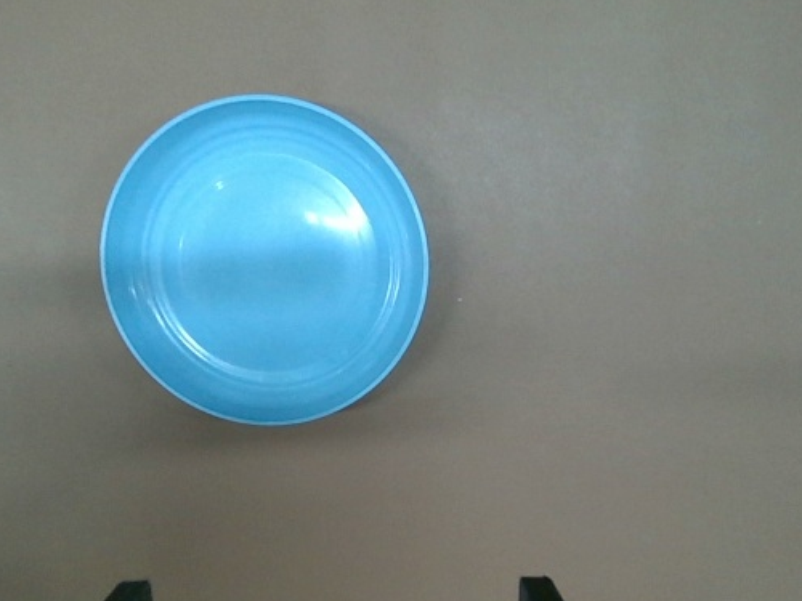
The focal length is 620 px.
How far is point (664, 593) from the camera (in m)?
0.451
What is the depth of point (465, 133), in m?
0.380
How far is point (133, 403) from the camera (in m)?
0.418
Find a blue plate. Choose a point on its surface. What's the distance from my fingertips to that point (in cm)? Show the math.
Where the fingertips would meet: pixel (337, 587), depth ≈ 16.4 cm
Blue plate: pixel (267, 254), depth ≈ 39.2 cm
Ahead = object depth − fingertip depth = 39.2 − 16.4 = 22.8 cm
Right of the fingertips ≈ -6.0 cm
Down from the fingertips ≈ -12.8 cm
Straight-line distance = √(ahead² + right² + down²) = √(22.8² + (-6.0)² + (-12.8)²) = 26.8 cm
